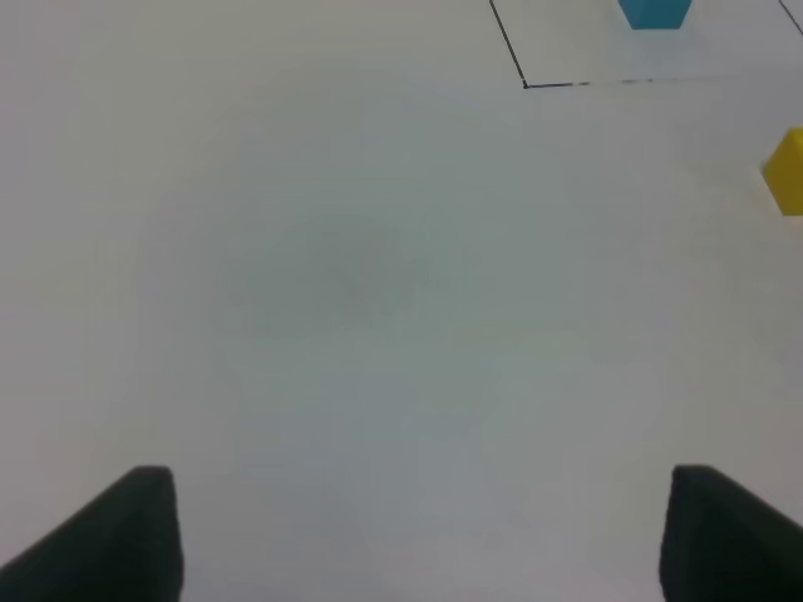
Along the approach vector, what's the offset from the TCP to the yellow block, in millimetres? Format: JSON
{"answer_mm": 360}
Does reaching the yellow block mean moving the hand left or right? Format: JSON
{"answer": "right"}
